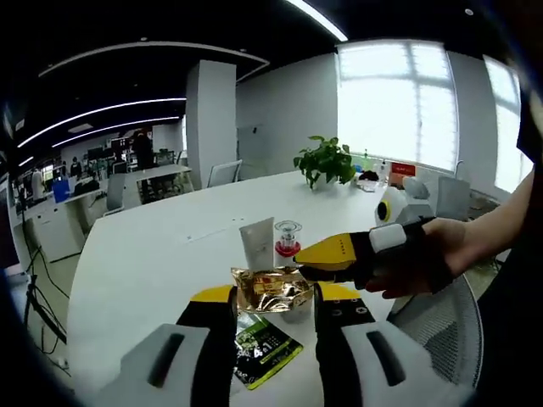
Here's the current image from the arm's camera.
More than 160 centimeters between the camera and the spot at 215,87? Yes.
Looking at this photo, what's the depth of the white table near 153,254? 46 centimeters, roughly.
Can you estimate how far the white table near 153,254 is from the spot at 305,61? Somewhere around 333 centimeters.
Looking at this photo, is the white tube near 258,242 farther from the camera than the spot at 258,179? No.
